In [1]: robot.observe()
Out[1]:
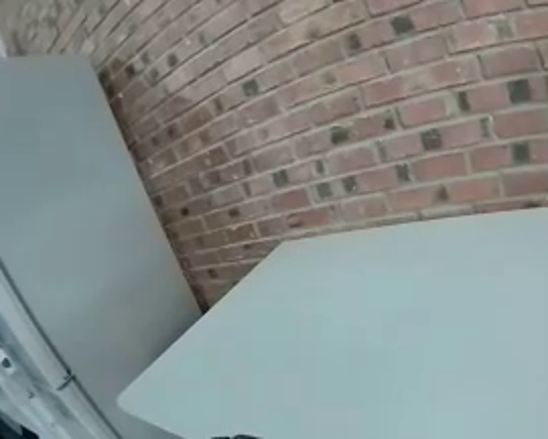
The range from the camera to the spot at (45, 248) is 0.625 m.
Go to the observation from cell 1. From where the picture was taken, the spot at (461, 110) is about 0.594 m away.
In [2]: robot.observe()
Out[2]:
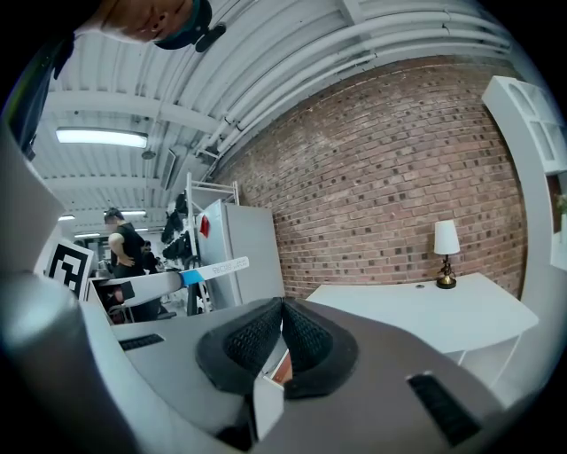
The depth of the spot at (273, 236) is 1.273 m.
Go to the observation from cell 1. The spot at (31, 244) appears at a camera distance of 0.596 m.
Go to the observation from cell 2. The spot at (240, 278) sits 0.898 m from the camera.
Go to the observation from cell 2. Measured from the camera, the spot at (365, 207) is 0.879 m away.
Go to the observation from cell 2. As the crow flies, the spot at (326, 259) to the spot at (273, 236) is 0.529 m.
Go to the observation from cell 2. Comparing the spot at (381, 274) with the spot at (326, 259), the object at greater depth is the spot at (326, 259).
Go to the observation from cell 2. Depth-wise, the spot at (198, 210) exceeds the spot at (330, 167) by 0.211 m.
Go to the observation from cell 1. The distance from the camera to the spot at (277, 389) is 0.334 m.
